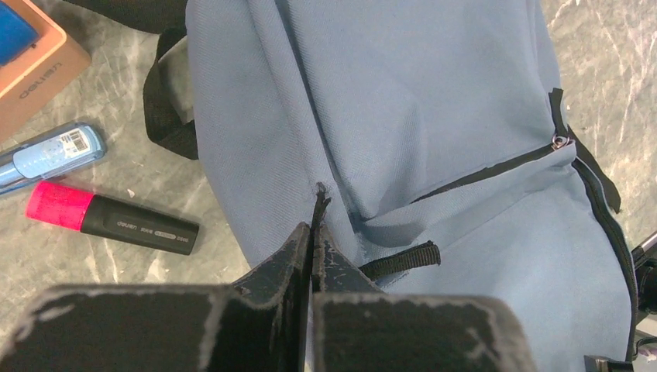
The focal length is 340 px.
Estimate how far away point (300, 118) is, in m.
0.178
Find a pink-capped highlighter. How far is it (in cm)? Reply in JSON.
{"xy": [108, 221], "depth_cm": 22.8}
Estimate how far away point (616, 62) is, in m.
0.404
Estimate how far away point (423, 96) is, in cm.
25.2
